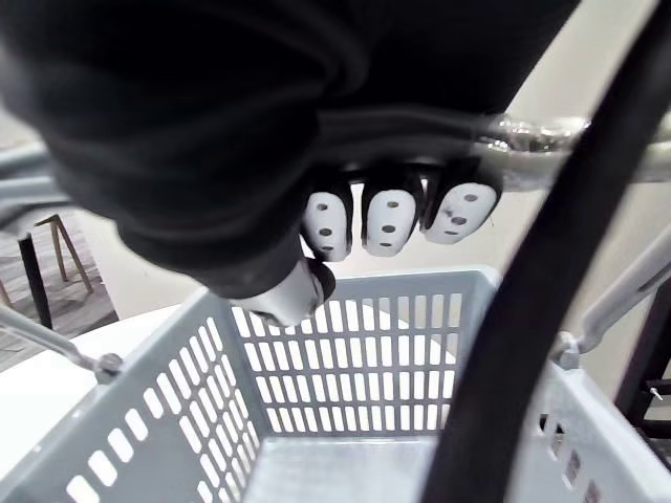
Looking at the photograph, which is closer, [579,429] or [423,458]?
[579,429]

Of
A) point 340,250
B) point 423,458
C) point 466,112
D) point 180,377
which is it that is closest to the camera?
point 466,112

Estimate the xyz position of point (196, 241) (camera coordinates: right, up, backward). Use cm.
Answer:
(-2.8, 0.5, -6.7)

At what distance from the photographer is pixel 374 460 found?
0.296 m

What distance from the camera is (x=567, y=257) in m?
0.053

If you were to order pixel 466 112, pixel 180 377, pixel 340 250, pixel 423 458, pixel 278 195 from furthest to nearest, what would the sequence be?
pixel 423 458 > pixel 180 377 > pixel 340 250 > pixel 466 112 > pixel 278 195

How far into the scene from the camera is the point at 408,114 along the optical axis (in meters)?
0.086

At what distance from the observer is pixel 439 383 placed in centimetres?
28.8

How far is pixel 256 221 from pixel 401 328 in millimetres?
247

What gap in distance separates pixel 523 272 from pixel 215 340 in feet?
0.864

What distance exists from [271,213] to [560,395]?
0.473 ft

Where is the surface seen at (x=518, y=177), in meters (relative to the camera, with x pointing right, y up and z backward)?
(0.057, 0.026, -0.095)

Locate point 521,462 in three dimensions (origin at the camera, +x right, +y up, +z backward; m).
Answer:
(0.115, -0.118, -0.187)

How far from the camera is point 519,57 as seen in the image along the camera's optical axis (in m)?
0.065

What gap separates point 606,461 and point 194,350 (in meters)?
0.244

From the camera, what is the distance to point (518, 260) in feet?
0.188

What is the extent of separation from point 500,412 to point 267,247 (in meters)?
0.056

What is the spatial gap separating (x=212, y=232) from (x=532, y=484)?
0.218 meters

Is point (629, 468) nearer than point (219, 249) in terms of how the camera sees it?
No

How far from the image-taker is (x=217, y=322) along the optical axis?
0.277 metres

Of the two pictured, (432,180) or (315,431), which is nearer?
(432,180)

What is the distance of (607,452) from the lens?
4.24 inches

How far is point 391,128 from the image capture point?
8.8 centimetres
